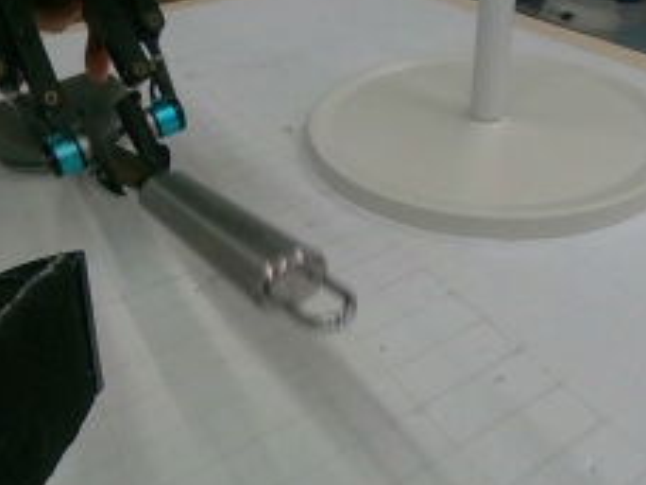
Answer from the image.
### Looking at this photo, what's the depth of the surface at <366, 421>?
It's roughly 21.0 centimeters from the lens.

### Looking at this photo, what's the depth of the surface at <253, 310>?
It's roughly 25.8 centimeters from the lens.

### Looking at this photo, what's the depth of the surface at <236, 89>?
It's roughly 44.6 centimeters from the lens.

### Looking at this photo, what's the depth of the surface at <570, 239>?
It's roughly 28.4 centimeters from the lens.

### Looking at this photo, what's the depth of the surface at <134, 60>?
It's roughly 26.0 centimeters from the lens.

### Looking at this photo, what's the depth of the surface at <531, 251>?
It's roughly 27.9 centimeters from the lens.

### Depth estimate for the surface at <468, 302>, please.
It's about 25.5 centimeters away.

